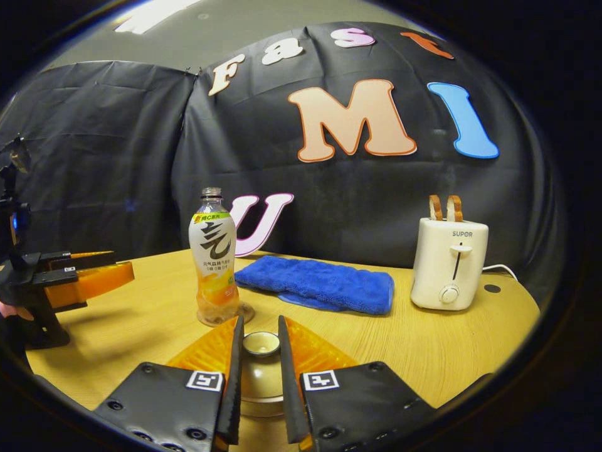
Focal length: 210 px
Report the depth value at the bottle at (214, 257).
~23.0 cm
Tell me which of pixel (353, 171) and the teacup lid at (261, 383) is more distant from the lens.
Pixel (353, 171)
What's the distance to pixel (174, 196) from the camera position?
~92.2 cm
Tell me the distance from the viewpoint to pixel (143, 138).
~75.4 cm
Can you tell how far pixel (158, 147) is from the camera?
~83.2 cm
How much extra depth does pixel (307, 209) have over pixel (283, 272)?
~28.7 cm
